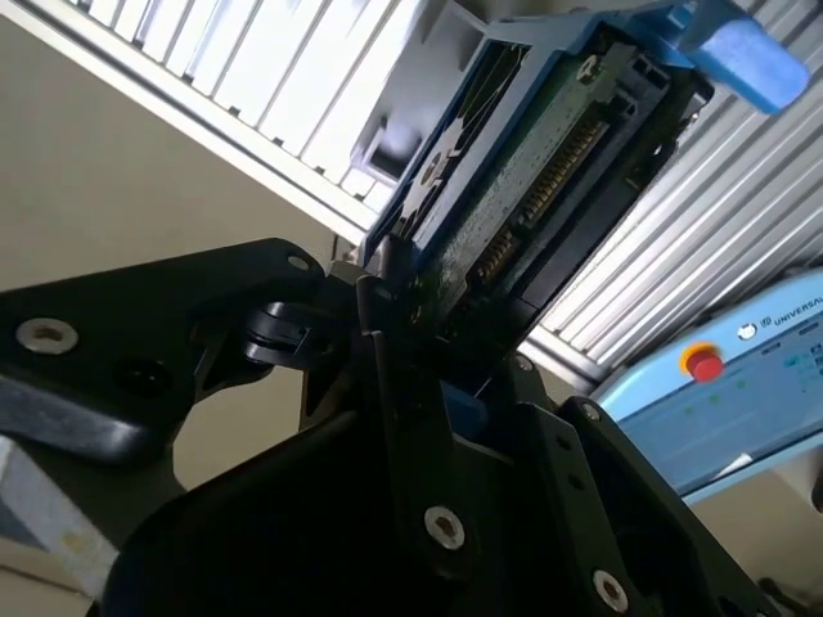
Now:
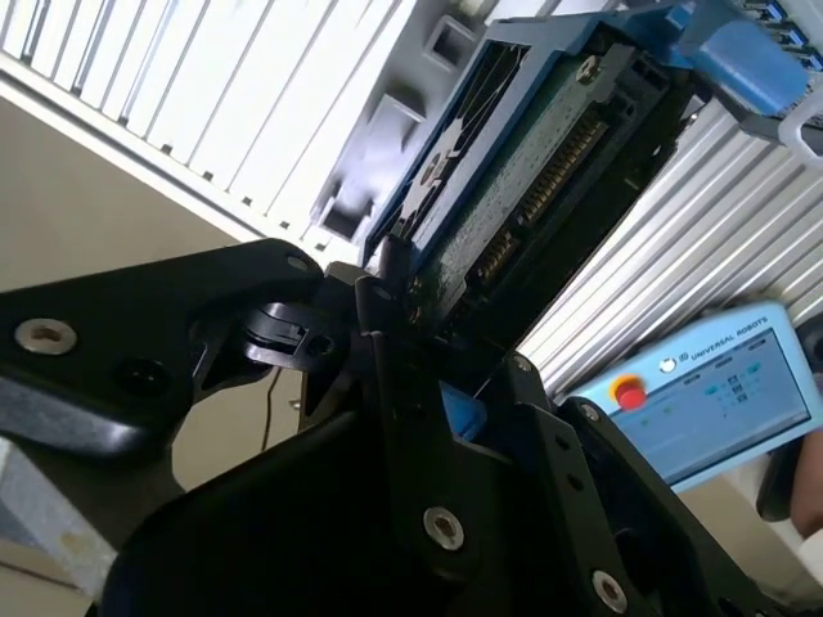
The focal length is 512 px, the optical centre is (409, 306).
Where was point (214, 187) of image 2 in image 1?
[240, 123]
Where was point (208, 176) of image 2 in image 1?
[235, 112]
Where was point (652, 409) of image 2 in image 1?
[726, 382]
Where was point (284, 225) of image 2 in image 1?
[320, 171]
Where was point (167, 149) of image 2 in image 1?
[188, 79]
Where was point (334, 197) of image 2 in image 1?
[381, 133]
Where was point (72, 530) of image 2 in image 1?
on the gripper
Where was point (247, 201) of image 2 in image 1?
[278, 141]
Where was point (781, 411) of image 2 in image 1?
out of view
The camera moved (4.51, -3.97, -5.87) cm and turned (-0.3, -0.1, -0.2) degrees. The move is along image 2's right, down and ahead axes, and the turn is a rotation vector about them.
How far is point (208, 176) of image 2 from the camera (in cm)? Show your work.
Same point in image 1: (235, 112)
Lens distortion: small
Corrected for the turn = (235, 112) rotated by (0.3, 0.1, 0.2) degrees = (236, 108)
Shift in y = 108 - 176 = -68 px
Pixels from centre = 108 - 306 = -198 px
Depth = (focal length * move down - pixels from centre * move ahead) / shift = (512 * (-3.97) - (-198) * (-5.87)) / (-68) = (-2032.64 - 1162.26) / (-68) = -3194.9 / (-68) = 47.0 cm
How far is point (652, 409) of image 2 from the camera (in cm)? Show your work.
Same point in image 1: (726, 382)
Lens distortion: small
Corrected for the turn = (726, 382) rotated by (0.3, 0.1, 0.2) degrees = (727, 380)
Shift in x = 727 - 652 = 75 px
Pixels from centre = 727 - 409 = 318 px
Depth = (focal length * move right - pixels from centre * move ahead) / shift = (512 * 4.51 - 318 * (-5.87)) / 75 = (2309.12 - (-1866.66)) / 75 = 4175.78 / 75 = 55.7 cm
